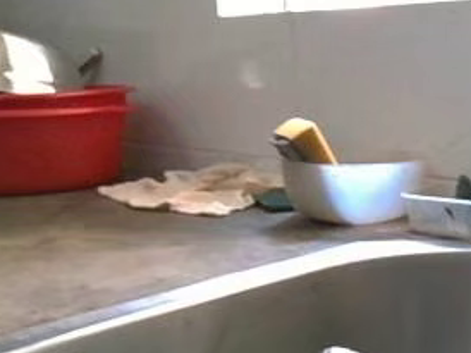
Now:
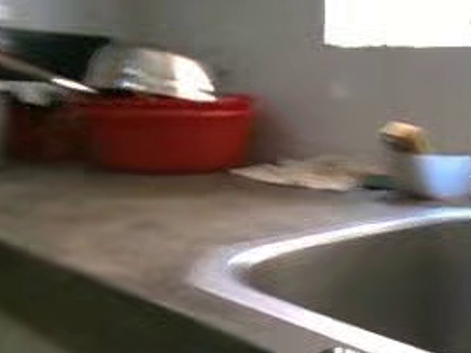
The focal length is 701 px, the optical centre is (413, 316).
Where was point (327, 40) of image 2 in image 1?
[220, 9]
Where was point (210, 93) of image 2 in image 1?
[54, 85]
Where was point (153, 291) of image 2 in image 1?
out of view
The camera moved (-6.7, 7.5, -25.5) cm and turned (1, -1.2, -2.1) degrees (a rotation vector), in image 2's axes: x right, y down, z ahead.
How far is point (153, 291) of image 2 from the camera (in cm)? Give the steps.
Match in image 1: out of view, so can't triangulate
Depth by eye ~ 47.4 cm
